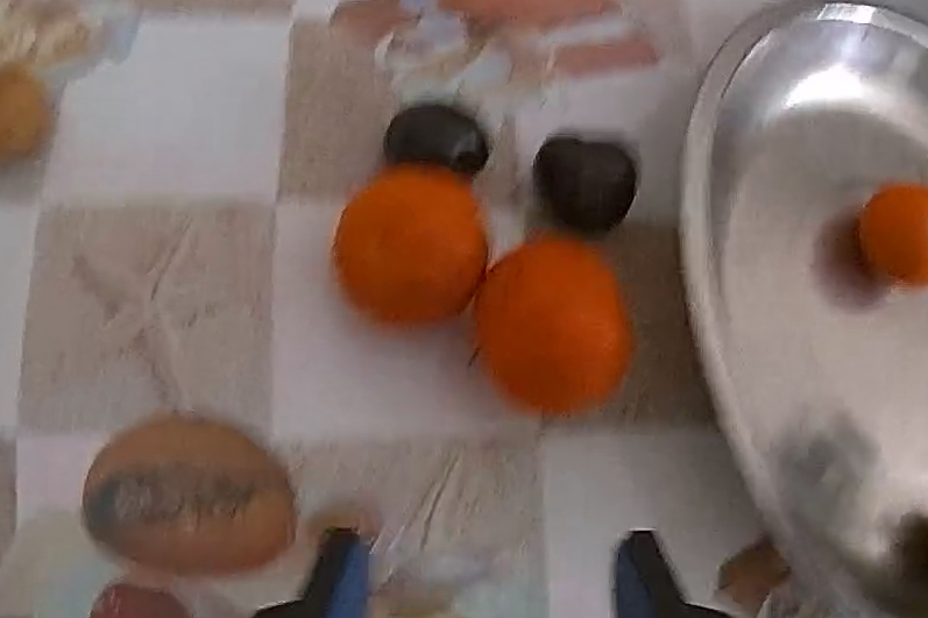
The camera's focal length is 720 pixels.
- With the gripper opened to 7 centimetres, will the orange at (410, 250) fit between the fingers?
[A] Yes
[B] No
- A
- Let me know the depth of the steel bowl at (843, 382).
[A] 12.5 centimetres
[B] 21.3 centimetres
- B
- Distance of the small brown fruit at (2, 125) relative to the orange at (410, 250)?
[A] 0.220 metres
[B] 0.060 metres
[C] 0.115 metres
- C
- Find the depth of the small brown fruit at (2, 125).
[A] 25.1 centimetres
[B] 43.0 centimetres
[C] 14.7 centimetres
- C
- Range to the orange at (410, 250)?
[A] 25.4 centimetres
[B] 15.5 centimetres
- B
